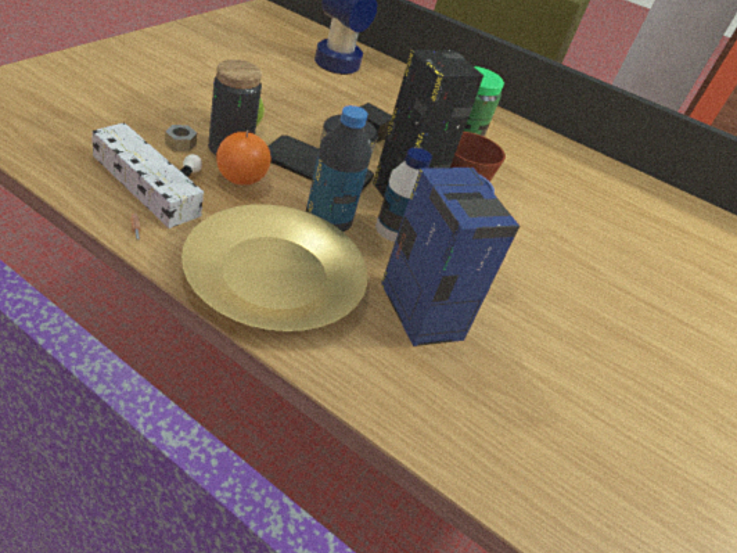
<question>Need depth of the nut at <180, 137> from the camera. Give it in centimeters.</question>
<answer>86.7 cm</answer>
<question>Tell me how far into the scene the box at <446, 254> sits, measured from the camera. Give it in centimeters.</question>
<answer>63.0 cm</answer>
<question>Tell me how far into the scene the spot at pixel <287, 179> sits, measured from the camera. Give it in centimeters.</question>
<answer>88.8 cm</answer>
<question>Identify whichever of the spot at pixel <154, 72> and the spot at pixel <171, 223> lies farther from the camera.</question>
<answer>the spot at pixel <154, 72></answer>
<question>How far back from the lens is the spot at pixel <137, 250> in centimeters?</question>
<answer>71.5 cm</answer>
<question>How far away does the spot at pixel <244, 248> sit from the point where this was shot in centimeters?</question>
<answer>75.5 cm</answer>
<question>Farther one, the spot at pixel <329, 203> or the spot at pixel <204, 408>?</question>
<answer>the spot at pixel <204, 408></answer>
